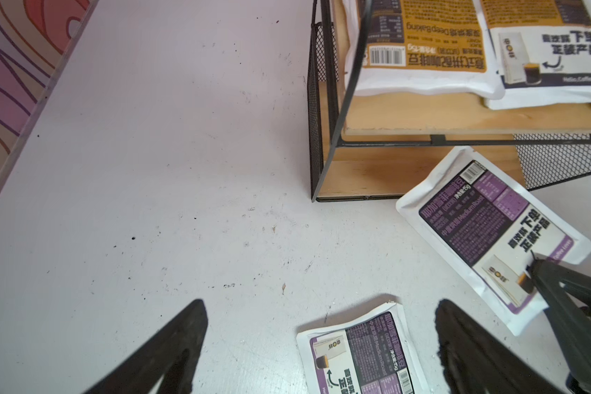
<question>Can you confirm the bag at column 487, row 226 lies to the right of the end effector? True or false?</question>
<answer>True.</answer>
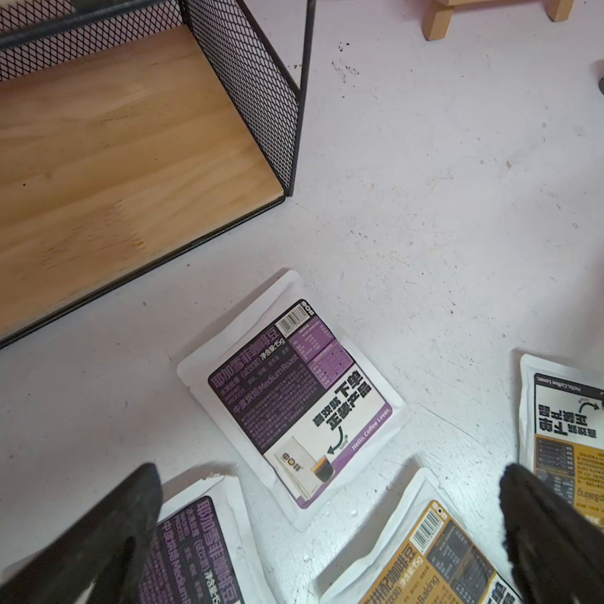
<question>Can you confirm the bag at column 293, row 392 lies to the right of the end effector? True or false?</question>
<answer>False.</answer>
